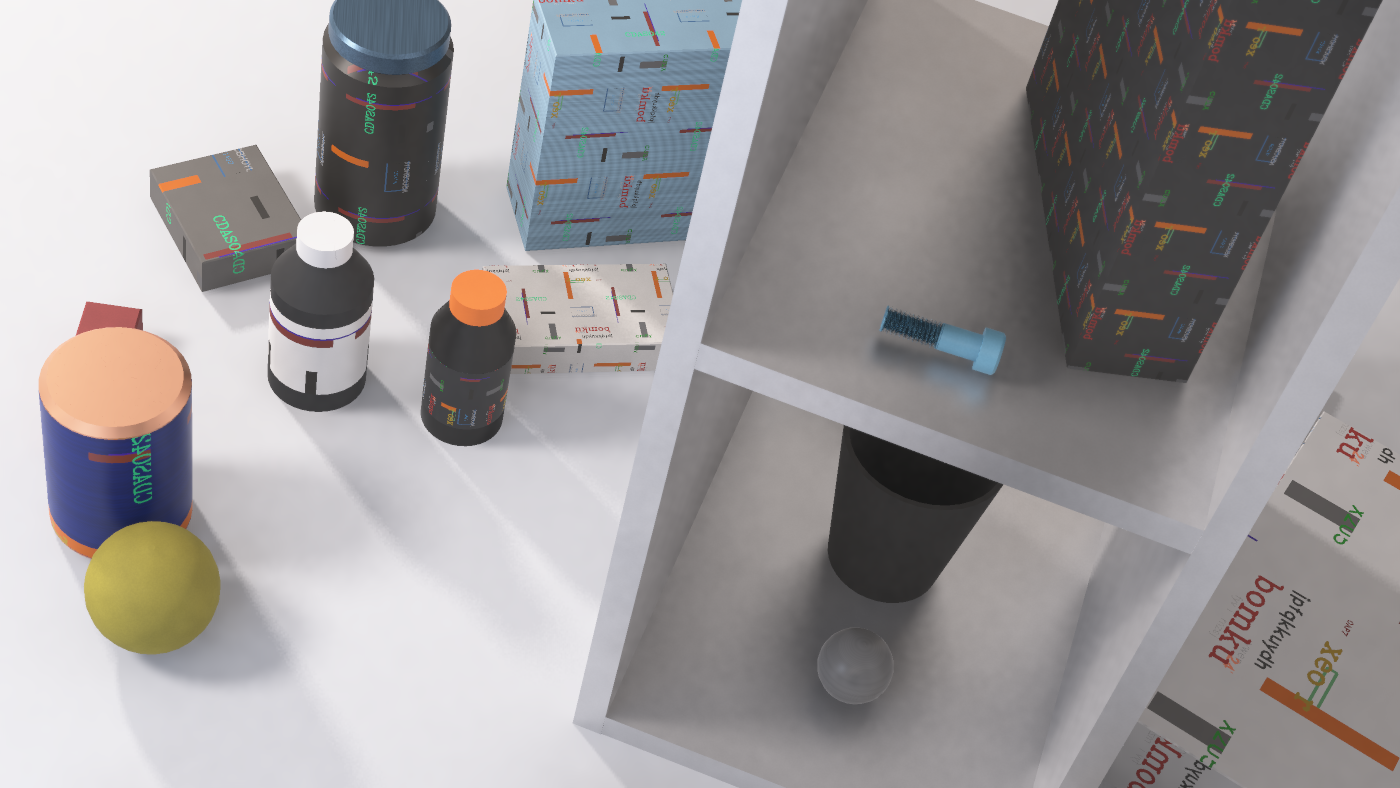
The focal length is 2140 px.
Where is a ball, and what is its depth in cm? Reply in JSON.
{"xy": [152, 587], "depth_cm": 104.7}
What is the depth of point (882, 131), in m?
0.996
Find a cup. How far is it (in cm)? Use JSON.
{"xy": [893, 527], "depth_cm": 111.4}
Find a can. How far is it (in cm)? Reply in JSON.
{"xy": [115, 435], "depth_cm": 104.6}
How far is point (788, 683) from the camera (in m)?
1.129
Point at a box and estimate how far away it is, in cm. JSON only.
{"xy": [586, 316], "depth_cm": 126.6}
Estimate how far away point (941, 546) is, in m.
1.129
